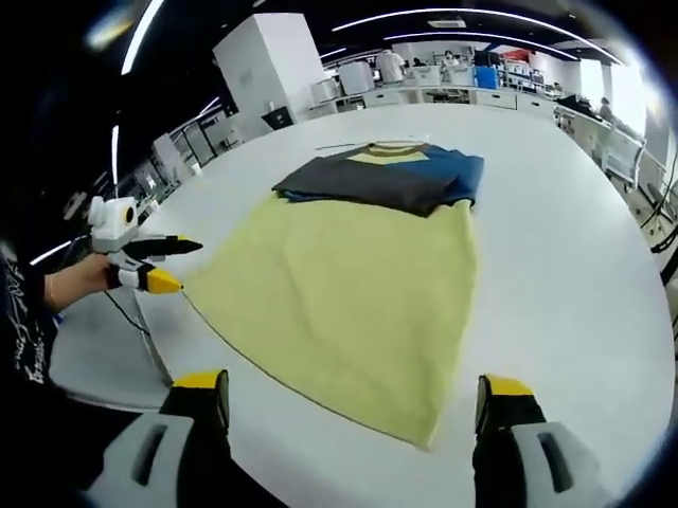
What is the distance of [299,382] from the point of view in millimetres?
147

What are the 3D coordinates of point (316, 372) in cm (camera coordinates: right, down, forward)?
(-2.4, 7.4, 15.0)

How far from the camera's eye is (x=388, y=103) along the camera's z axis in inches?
68.48

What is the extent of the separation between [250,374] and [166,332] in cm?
18.3

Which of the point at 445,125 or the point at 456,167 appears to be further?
the point at 445,125

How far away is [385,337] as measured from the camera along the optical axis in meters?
0.155

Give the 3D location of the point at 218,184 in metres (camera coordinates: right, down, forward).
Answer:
(-0.467, -0.310, 0.655)

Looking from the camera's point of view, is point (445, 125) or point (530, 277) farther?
point (445, 125)

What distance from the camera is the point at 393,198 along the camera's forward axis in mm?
259

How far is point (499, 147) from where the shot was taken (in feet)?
1.045

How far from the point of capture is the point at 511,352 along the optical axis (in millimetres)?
117

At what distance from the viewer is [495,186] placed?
23.9 cm

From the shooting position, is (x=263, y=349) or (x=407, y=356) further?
(x=263, y=349)

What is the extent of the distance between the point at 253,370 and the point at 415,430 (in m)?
0.134

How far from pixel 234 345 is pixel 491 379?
205 mm

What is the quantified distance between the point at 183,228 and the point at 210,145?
6.111m

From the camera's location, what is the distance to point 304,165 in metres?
0.429
